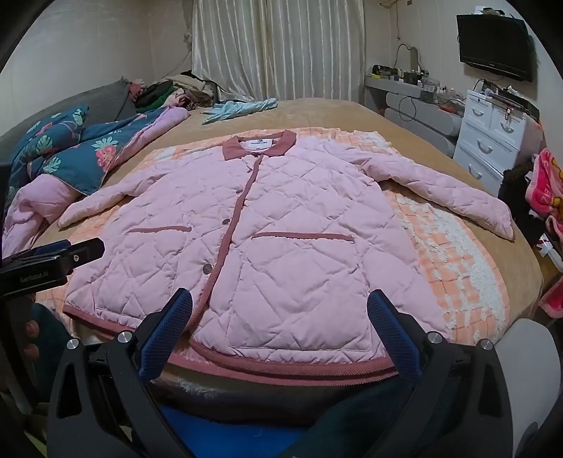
### what is distance of the spot at 245,245 to the camera
0.297 meters

### Estimate depth: the spot at 430,289.
0.202 meters

### Between the spot at 393,347 and the spot at 146,245, how far is it?
0.347 meters

### In this image, is the spot at 146,245 over 0.6 meters away from the camera? Answer yes or no.
No

### between the spot at 381,136 and the spot at 393,347 which is further from camera
The spot at 381,136

### Work out how far the spot at 310,138 is from the spot at 381,136.
0.305 meters

